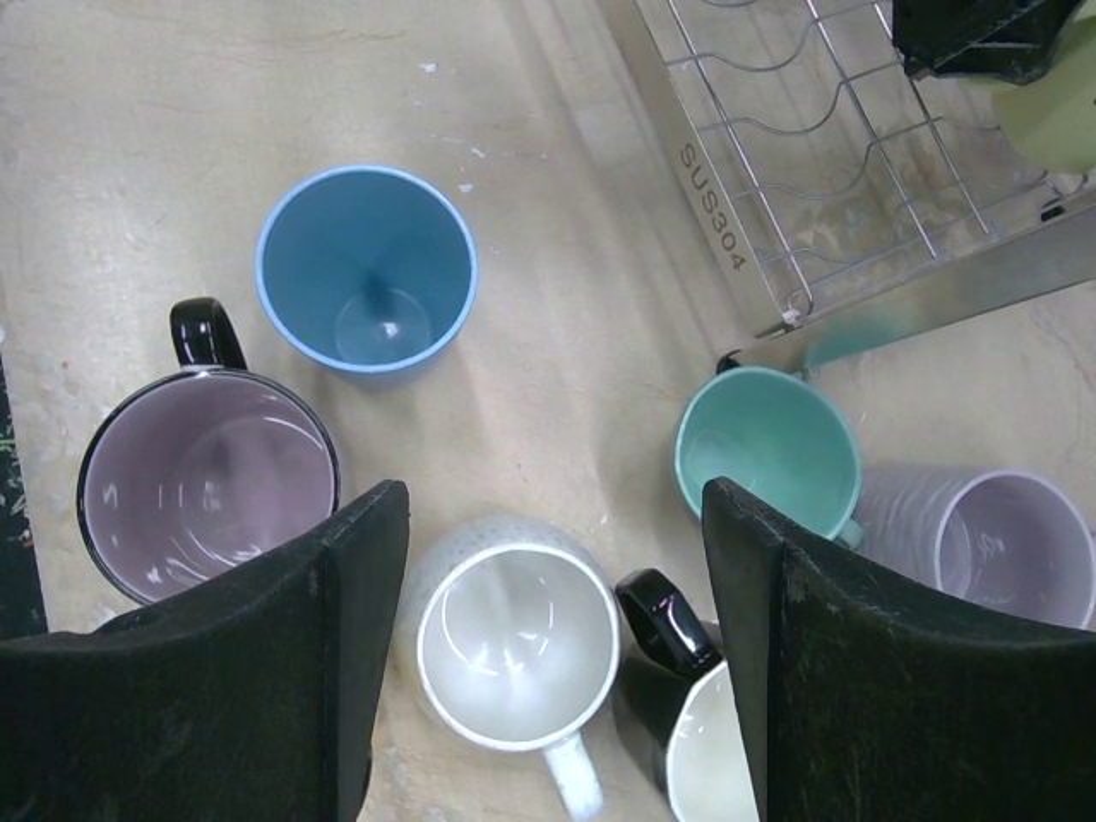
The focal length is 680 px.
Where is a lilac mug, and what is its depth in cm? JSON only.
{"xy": [211, 470], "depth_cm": 30.0}
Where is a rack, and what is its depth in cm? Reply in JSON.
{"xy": [843, 180], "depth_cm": 41.2}
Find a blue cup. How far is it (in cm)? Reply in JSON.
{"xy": [367, 273], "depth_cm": 32.9}
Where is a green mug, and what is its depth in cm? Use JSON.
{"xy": [759, 428], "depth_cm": 35.4}
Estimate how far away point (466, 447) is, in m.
0.35
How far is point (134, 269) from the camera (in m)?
0.32
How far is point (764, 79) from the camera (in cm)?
40.9
